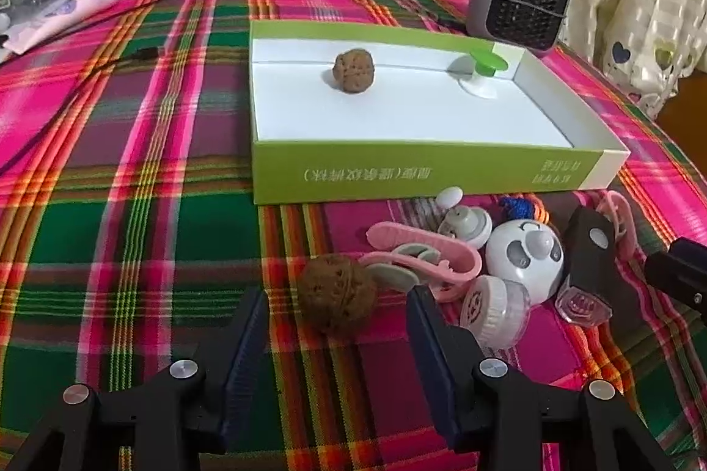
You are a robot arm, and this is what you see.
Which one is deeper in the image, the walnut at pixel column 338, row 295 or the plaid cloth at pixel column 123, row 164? The plaid cloth.
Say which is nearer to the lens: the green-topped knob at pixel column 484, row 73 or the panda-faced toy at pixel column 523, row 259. The panda-faced toy.
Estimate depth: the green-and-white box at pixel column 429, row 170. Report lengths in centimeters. About 17cm.
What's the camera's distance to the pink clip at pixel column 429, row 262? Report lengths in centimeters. About 15cm.
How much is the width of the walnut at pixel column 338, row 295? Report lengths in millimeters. About 28mm.
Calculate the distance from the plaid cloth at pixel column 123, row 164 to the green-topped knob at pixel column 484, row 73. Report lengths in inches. About 10in.
